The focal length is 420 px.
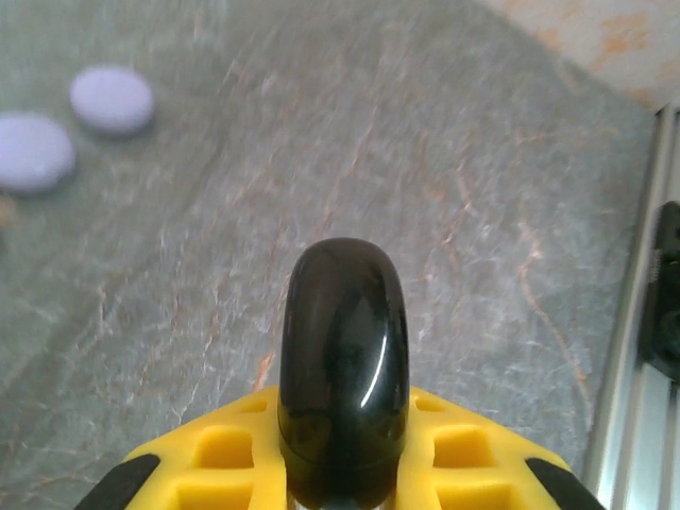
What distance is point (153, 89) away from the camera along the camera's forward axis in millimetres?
302

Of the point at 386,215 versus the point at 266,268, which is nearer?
the point at 266,268

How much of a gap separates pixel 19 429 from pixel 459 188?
31.9 cm

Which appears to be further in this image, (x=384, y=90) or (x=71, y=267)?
(x=384, y=90)

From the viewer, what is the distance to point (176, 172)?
0.894ft

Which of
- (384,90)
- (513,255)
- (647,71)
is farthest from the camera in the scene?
(647,71)

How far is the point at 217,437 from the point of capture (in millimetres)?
69

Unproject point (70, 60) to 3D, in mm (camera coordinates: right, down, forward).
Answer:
(-187, -139, 294)

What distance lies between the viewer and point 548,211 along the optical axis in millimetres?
362

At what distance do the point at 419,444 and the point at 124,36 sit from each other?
369 mm

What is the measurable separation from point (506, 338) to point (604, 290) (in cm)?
11.6

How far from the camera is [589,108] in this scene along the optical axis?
47.3cm

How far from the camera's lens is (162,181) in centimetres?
26.6

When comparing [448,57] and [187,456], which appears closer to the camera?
[187,456]

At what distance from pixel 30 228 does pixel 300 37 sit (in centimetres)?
27.8

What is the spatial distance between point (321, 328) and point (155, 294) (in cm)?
19.3

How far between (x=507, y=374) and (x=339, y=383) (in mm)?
245

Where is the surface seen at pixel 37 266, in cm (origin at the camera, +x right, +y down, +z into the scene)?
(-15.7, 0.5, 21.9)

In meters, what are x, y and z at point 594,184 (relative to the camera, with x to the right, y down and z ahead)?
(0.252, -0.070, 0.403)

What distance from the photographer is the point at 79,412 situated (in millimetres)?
192

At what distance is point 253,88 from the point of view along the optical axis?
332 mm

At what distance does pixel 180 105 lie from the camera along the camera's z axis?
301mm

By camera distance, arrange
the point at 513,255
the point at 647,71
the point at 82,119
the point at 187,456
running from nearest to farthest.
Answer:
the point at 187,456
the point at 82,119
the point at 513,255
the point at 647,71
